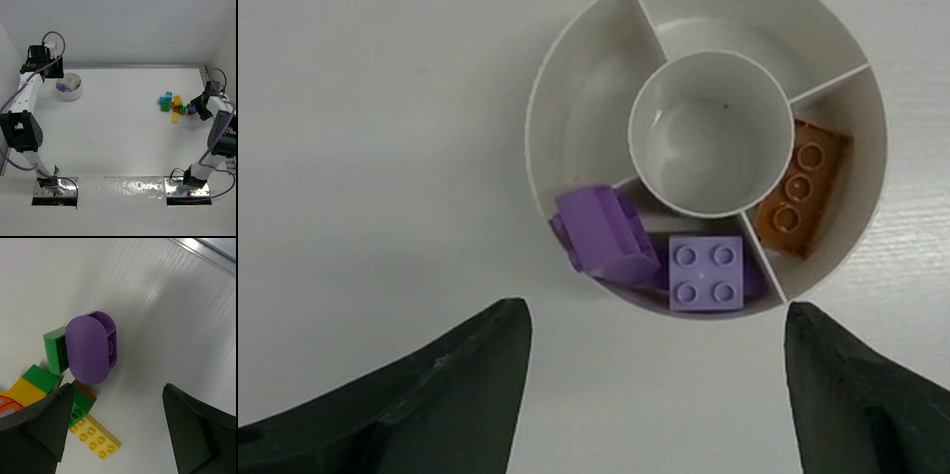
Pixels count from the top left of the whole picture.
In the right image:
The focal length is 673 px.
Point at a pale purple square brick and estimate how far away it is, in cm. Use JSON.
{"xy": [707, 274], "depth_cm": 28.1}
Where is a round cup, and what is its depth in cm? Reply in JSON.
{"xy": [710, 136], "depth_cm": 33.7}
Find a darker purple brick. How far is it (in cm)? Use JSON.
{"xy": [603, 231], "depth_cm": 24.8}
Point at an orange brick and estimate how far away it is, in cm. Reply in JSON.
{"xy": [801, 183], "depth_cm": 32.1}
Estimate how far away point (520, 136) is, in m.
0.360
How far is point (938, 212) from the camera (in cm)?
36.1
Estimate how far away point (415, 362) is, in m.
0.105
